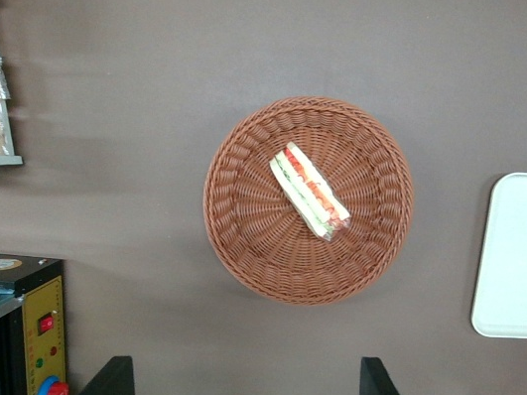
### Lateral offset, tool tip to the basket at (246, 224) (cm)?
3 cm to the left

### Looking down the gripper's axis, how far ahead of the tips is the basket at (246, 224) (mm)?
433 mm

